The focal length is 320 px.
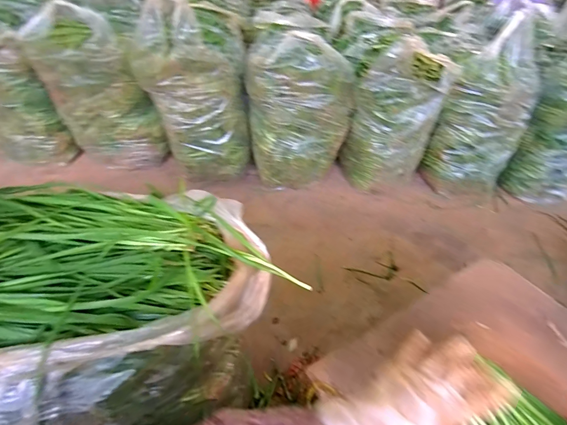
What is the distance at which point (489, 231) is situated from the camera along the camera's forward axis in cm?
116.6

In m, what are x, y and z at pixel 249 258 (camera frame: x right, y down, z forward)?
(-0.052, 0.071, 0.496)

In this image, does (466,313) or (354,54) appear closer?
(466,313)

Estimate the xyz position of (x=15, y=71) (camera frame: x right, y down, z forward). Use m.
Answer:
(-0.845, -0.444, 1.019)

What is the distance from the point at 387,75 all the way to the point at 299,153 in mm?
364

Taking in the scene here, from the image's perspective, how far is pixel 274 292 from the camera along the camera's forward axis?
3.013 feet

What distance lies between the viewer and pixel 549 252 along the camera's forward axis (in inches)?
43.08

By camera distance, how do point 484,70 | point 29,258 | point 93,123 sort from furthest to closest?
point 93,123 > point 484,70 > point 29,258

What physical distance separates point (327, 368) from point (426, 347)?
0.153 meters

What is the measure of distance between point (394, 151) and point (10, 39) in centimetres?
125.3

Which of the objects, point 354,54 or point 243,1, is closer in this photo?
point 354,54

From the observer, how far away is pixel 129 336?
39.6 cm

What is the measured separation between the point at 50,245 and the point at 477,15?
6.020 feet

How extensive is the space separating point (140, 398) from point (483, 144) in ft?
4.069

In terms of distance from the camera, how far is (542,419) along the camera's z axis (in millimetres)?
322

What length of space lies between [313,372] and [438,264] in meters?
0.764

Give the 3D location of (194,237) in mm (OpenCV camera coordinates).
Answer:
(-143, 40, 520)

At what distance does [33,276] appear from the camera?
0.457 meters

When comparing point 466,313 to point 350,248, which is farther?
point 350,248

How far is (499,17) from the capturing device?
1.286 metres

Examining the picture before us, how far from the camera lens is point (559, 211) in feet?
4.413

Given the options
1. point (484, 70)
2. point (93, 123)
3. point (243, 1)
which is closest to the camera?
point (484, 70)

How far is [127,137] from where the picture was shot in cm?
117.3
